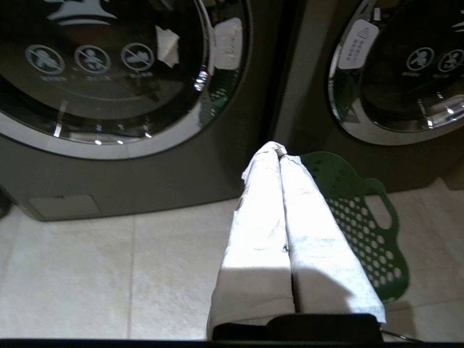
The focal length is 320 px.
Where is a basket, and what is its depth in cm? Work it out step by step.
Position in the image: (365, 227)
Opposite edges: (330, 152), (407, 287)
Apparent size = sqrt((407 - 330)^2 + (287 - 152)^2) = 155 px
Actual size: about 35.4 cm
Distance = focal length * actual size / apparent size = 320 * 35.4 / 155 = 73.1 cm
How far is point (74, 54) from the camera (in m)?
0.53
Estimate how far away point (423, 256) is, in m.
1.02
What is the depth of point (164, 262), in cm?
91.7
